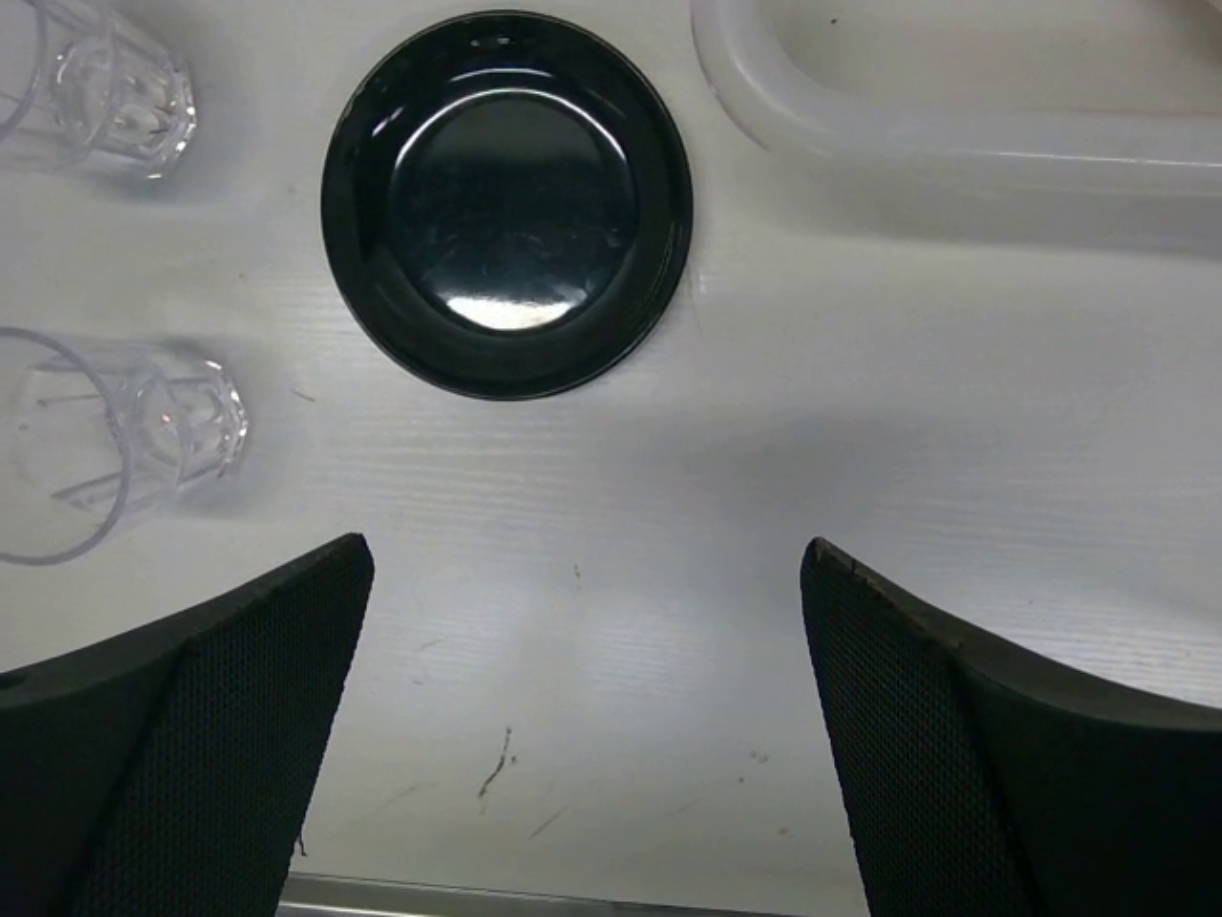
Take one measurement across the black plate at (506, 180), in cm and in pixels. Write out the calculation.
Physical size: about 14.8 cm
Opposite edges: (323, 205), (692, 205)
Size in the image = 692 - 323 = 369 px
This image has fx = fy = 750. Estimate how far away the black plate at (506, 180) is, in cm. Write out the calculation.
Distance from the camera = focal length * physical size / size in the image = 750 * 14.8 / 369 = 30.1 cm
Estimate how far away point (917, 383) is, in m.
0.313
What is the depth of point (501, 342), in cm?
31.6
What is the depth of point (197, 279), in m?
0.329
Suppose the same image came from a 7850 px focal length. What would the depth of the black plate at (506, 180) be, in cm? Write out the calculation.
Distance from the camera = focal length * physical size / size in the image = 7850 * 14.8 / 369 = 314.9 cm
